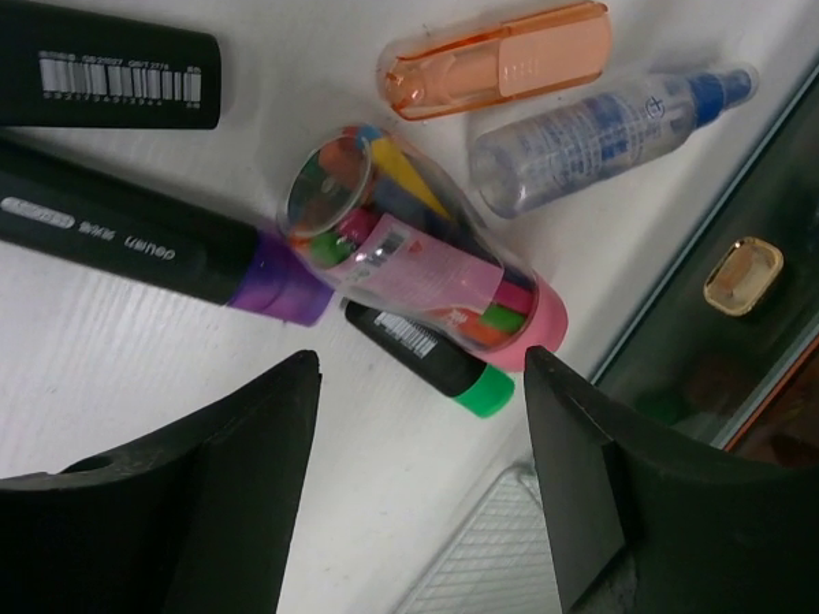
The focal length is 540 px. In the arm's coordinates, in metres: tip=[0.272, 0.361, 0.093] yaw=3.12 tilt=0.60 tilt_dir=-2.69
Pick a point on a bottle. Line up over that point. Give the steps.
Bottle: pixel (539, 159)
Where the gripper would land: (380, 311)
Offset right in the image: about 0.065 m
Offset up in the image: about 0.032 m
Image right, in the arm's axes = (cos(yaw), sin(yaw)) = (cos(3.12), sin(3.12)) = (-1.000, 0.022)
Image up, in the arm's axes = (-sin(yaw), cos(yaw)) = (-0.022, -1.000)
Move = offset right * image right + offset up * image up = 0.065 * (-1.000, 0.022) + 0.032 * (-0.022, -1.000) = (-0.066, -0.031) m
Target = tip + move = (0.272, 0.361) + (-0.066, -0.031) = (0.206, 0.330) m
Length of the move = sqrt((-0.066)^2 + (-0.031)^2) = 0.073 m
Already lined up (within 0.02 m)? 0.073 >= 0.02, so no
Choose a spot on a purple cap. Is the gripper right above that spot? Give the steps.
Purple cap: pixel (278, 289)
Where the gripper would land: (380, 311)
Offset right in the image: about -0.025 m
Offset up in the image: about 0.004 m
Image right, in the arm's axes = (cos(yaw), sin(yaw)) = (cos(3.12), sin(3.12)) = (-1.000, 0.022)
Image up, in the arm's axes = (-sin(yaw), cos(yaw)) = (-0.022, -1.000)
Move = offset right * image right + offset up * image up = -0.025 * (-1.000, 0.022) + 0.004 * (-0.022, -1.000) = (0.025, -0.005) m
Target = tip + move = (0.272, 0.361) + (0.025, -0.005) = (0.297, 0.356) m
Length of the move = sqrt(0.025^2 + (-0.005)^2) = 0.025 m
Lined up (within 0.02 m)? 0.025 >= 0.02, so no
